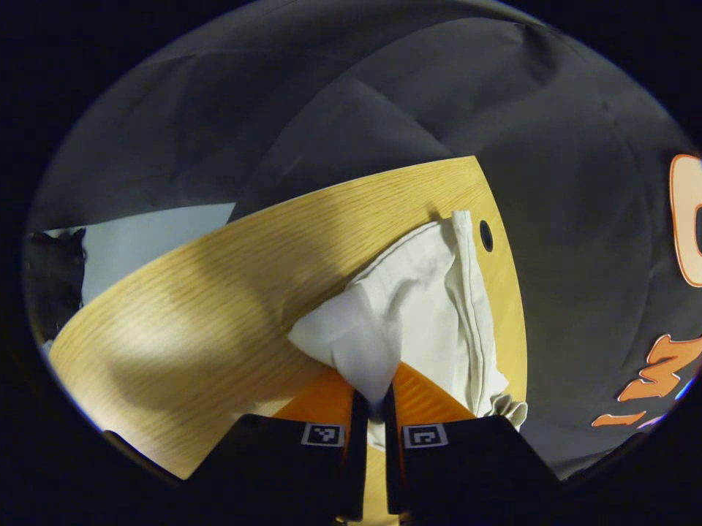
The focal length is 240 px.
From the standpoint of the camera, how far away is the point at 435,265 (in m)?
0.193

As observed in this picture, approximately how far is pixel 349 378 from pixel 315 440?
2.01 inches

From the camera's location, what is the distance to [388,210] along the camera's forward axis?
19.7 centimetres

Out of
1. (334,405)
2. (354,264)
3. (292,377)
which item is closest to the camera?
(334,405)

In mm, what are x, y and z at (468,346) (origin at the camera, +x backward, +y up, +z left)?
(-192, -92, -112)

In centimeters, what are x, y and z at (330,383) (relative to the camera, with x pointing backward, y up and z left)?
(-10.5, -7.0, 1.2)

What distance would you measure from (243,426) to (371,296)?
11.3 cm

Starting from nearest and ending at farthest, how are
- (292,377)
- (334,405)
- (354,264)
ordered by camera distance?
(334,405)
(292,377)
(354,264)

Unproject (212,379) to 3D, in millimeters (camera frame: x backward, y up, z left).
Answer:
(-91, -67, 74)

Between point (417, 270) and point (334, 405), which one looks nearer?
point (334, 405)

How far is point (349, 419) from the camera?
0.073 meters

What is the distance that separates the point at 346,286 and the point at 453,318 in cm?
11.3

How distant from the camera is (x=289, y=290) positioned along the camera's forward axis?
131 millimetres

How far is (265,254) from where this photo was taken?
0.414 feet

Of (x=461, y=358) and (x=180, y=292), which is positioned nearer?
(x=180, y=292)

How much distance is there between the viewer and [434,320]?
0.599 feet

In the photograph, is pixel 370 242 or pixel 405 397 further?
pixel 370 242

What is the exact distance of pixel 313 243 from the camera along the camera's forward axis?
0.146m

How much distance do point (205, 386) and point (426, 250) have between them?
197 millimetres

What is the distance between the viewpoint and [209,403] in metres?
0.085

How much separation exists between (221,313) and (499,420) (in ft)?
0.445

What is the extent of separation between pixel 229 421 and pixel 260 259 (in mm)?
108

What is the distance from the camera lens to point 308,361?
12.6cm
